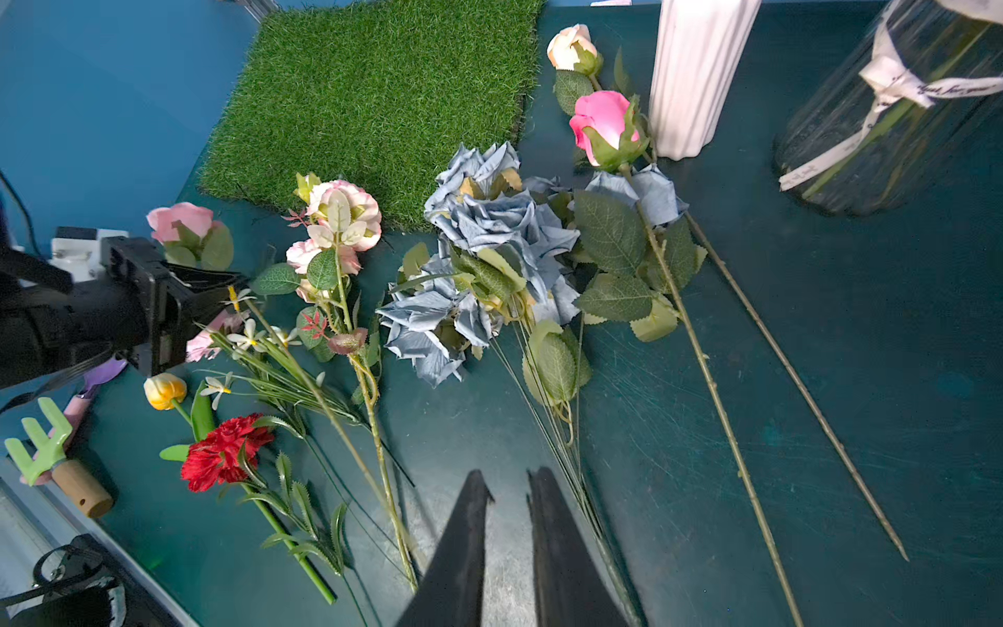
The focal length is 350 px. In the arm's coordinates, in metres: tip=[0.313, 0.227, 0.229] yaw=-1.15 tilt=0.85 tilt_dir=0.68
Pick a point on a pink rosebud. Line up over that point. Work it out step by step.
Pink rosebud: at (601, 109)
Where the gripper would land: (574, 459)
Error right in the picture: about 0.044 m
Error up in the picture: about 0.233 m
Picture right, in the arm's axes = (cos(yaw), sin(yaw)) = (cos(-1.15), sin(-1.15)) = (0.408, -0.913)
Picture up, in the arm's axes = (-sin(yaw), cos(yaw)) = (0.913, 0.408)
Move = error right * picture right + error up * picture up = 0.044 * (0.408, -0.913) + 0.233 * (0.913, 0.408) = (0.231, 0.055) m
Target = tip + move = (0.313, 0.227) + (0.231, 0.055) = (0.544, 0.282) m
Length of the move = sqrt(0.231^2 + 0.055^2) = 0.237 m
Already lined up (within 0.02 m)? 0.237 >= 0.02, so no
